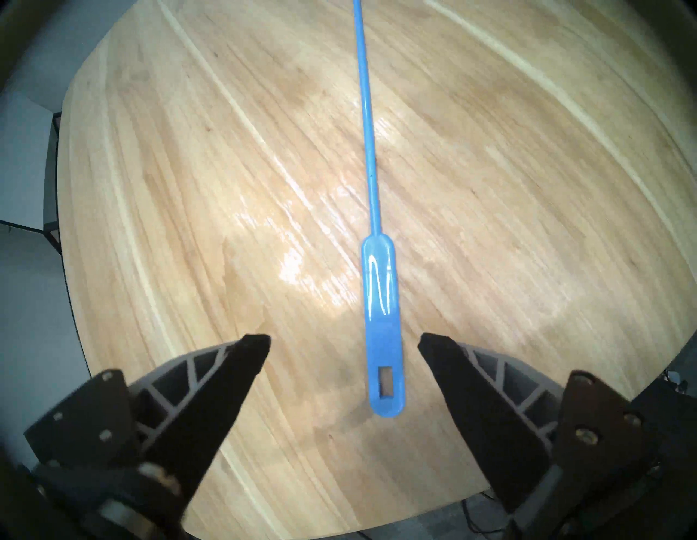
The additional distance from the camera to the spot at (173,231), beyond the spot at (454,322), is 2.6 inches.
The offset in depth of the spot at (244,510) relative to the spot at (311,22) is -1.6 inches.
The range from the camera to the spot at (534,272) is 5.9 inches.
